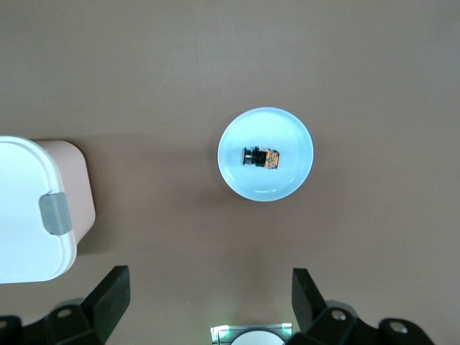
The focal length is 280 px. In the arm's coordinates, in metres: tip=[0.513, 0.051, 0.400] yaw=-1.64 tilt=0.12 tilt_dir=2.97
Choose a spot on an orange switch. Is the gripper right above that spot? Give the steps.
Orange switch: at (260, 157)
Going straight down, the gripper lands at: (226, 156)
Error right in the image ≈ 0.065 m
Error up in the image ≈ 0.002 m
Image right, in the arm's axes = (cos(yaw), sin(yaw)) = (cos(-1.64), sin(-1.64)) = (-0.069, -0.998)
Image up, in the arm's axes = (-sin(yaw), cos(yaw)) = (0.998, -0.069)
Move = error right × image right + error up × image up = 0.065 × (-0.069, -0.998) + 0.002 × (0.998, -0.069) = (-0.002, -0.065) m
Target = tip + move = (0.513, 0.051) + (-0.002, -0.065) = (0.511, -0.014) m
Distance to move = √((-0.002)² + (-0.065)²) = 0.065 m
Lined up (within 0.02 m)? 0.065 ≥ 0.02, so no
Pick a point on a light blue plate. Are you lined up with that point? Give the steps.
Light blue plate: at (295, 172)
Going straight down, the gripper lands at: (226, 156)
Error right in the image ≈ 0.137 m
Error up in the image ≈ -0.036 m
Image right, in the arm's axes = (cos(yaw), sin(yaw)) = (cos(-1.64), sin(-1.64)) = (-0.069, -0.998)
Image up, in the arm's axes = (-sin(yaw), cos(yaw)) = (0.998, -0.069)
Move = error right × image right + error up × image up = 0.137 × (-0.069, -0.998) + (-0.036) × (0.998, -0.069) = (-0.045, -0.134) m
Target = tip + move = (0.513, 0.051) + (-0.045, -0.134) = (0.468, -0.083) m
Distance to move = √((-0.045)² + (-0.134)²) = 0.141 m
Lined up (within 0.02 m)? 0.141 ≥ 0.02, so no
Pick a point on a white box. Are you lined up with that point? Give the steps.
White box: at (29, 208)
Going straight down, the gripper lands at: (226, 156)
Error right in the image ≈ -0.292 m
Error up in the image ≈ -0.047 m
Image right, in the arm's axes = (cos(yaw), sin(yaw)) = (cos(-1.64), sin(-1.64)) = (-0.069, -0.998)
Image up, in the arm's axes = (-sin(yaw), cos(yaw)) = (0.998, -0.069)
Move = error right × image right + error up × image up = -0.292 × (-0.069, -0.998) + (-0.047) × (0.998, -0.069) = (-0.027, 0.295) m
Target = tip + move = (0.513, 0.051) + (-0.027, 0.295) = (0.486, 0.346) m
Distance to move = √((-0.027)² + 0.295²) = 0.296 m
Lined up (within 0.02 m)? 0.296 ≥ 0.02, so no
